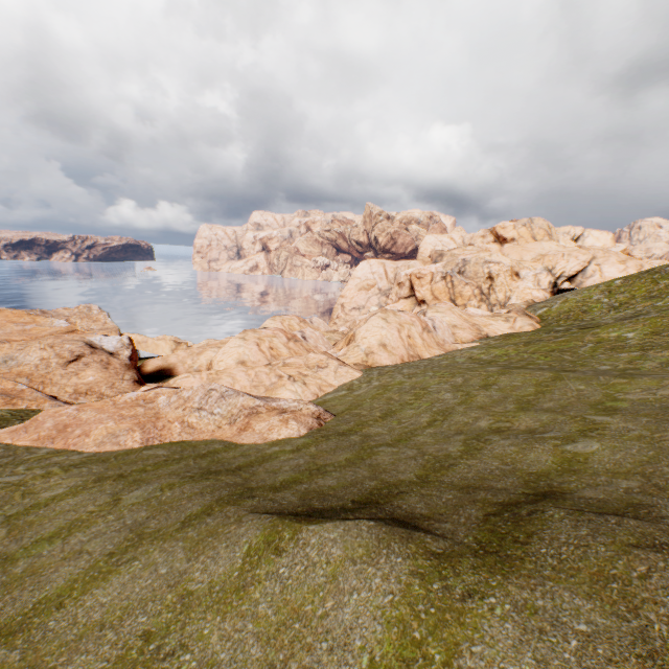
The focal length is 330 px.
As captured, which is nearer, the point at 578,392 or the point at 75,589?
the point at 75,589

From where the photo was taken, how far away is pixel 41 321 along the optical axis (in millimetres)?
43375

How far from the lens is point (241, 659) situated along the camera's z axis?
4.75 m

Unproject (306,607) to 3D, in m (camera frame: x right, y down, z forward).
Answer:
(-0.42, 4.15, 5.08)

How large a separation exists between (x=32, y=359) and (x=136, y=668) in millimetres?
37359

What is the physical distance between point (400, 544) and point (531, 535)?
2.42 metres

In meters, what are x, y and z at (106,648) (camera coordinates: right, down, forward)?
(-3.75, 5.16, 5.49)

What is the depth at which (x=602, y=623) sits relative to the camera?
13.3 feet

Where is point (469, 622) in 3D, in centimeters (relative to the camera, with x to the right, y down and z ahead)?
(173, 369, 428)

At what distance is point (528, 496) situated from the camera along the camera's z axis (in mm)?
7895

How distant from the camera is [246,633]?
5.05 m

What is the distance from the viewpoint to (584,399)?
54.2ft

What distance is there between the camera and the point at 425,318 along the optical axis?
149 feet

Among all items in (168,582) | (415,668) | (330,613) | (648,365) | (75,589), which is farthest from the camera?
(648,365)

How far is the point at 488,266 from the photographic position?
71.4m

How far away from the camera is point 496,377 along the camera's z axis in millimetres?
22000

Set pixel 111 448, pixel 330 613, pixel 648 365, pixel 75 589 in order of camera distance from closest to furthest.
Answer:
pixel 330 613, pixel 75 589, pixel 111 448, pixel 648 365

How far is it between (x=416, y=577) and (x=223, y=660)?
9.95ft

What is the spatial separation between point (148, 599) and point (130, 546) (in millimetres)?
2266

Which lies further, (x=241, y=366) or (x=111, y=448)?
(x=241, y=366)

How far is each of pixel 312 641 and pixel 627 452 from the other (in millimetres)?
10900

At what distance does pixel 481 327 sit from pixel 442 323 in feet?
28.5

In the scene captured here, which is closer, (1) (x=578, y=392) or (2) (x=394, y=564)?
(2) (x=394, y=564)
